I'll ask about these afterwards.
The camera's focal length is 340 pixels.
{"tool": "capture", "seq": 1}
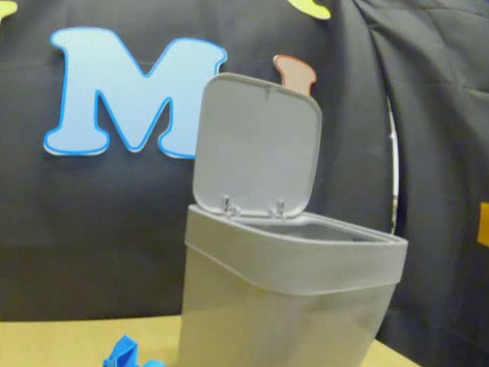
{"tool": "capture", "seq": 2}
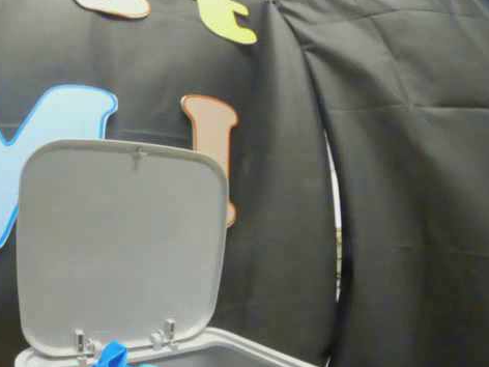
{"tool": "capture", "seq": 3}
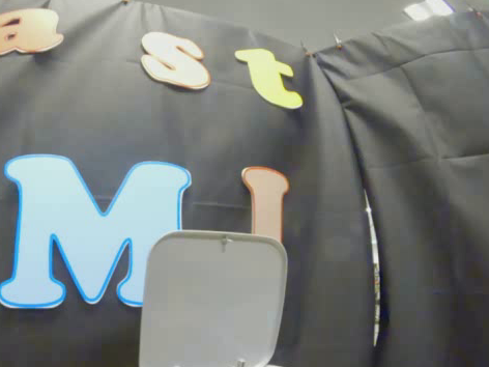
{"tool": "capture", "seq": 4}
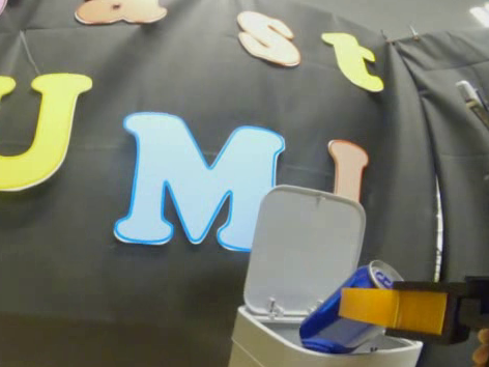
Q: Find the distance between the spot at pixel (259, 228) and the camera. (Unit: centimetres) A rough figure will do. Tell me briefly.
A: 50 cm or so.
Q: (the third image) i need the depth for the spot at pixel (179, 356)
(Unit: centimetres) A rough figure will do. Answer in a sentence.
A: It's about 35 cm away.
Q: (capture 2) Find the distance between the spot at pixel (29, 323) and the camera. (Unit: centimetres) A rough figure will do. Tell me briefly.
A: About 21 cm.
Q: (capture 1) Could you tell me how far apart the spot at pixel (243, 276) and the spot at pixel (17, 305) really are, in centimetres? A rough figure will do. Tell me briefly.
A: Around 51 cm.
